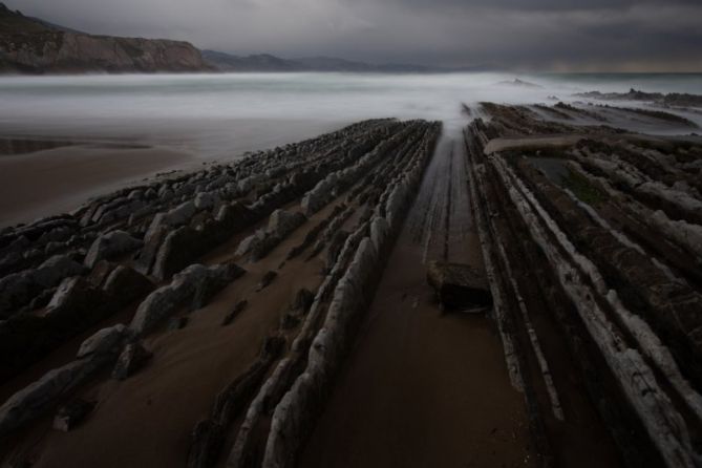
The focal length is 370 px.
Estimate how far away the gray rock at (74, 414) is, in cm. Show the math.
Opposite edges: (54, 429), (92, 400)
Physical span ≈ 32.2 cm
Span in pixels = √((92 - 54)² + (429 - 400)²) = 48 px
Depth = focal length · physical span / span in pixels = 370 · 32.2 / 48 = 248.2 cm
